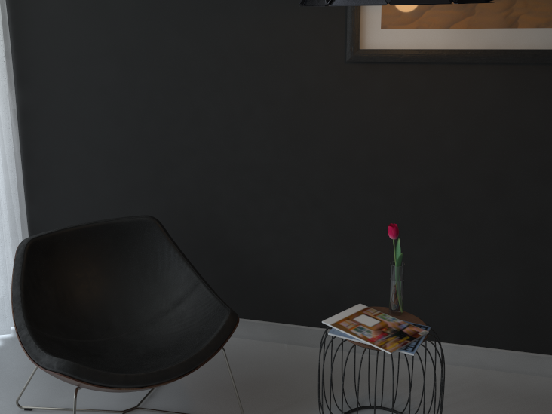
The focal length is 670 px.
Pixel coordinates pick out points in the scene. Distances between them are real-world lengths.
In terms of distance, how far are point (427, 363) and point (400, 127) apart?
107 centimetres

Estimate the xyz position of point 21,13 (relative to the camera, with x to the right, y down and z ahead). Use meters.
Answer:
(-1.21, -0.91, 3.04)

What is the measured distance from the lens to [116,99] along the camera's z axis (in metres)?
3.06

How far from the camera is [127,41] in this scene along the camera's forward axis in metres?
2.96

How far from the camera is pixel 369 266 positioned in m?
3.02

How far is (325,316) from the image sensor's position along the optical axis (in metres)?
3.14

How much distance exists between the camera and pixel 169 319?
2.72 m

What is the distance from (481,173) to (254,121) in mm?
979

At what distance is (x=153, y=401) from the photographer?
109 inches

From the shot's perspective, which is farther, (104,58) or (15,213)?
(15,213)

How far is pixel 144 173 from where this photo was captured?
314cm

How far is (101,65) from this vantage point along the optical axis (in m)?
3.03

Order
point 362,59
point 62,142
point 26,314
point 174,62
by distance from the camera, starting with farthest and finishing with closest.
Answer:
point 62,142 → point 174,62 → point 362,59 → point 26,314

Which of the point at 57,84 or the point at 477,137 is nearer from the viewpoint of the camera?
the point at 477,137

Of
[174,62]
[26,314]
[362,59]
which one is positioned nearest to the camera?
[26,314]

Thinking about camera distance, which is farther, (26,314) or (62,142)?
(62,142)

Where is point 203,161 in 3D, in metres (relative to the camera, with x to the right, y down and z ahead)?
(-0.34, -0.21, 3.05)

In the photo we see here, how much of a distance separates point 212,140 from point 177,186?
0.95 ft

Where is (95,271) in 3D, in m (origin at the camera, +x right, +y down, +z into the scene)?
(-0.76, 0.27, 2.78)

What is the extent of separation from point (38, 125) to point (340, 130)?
1.48 metres

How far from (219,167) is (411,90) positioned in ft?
3.00

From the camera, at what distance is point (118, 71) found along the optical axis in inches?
119

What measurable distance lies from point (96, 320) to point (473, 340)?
1.62m
